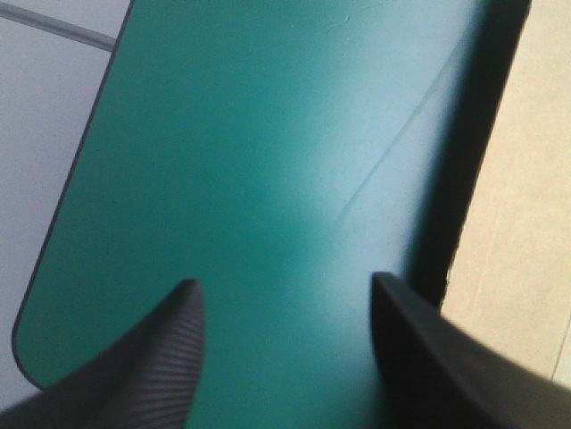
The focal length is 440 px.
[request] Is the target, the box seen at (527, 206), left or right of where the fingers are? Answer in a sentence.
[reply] In the photo, the box seen at (527, 206) is found to the right of the gripper.
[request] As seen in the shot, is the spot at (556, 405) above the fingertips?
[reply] No.
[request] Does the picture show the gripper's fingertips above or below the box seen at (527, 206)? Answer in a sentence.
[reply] The gripper's fingertips appear below the box seen at (527, 206) in the picture.
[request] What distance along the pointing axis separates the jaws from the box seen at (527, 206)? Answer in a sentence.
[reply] The gripper's remaining advance to be level with the box seen at (527, 206) is 13 centimetres.
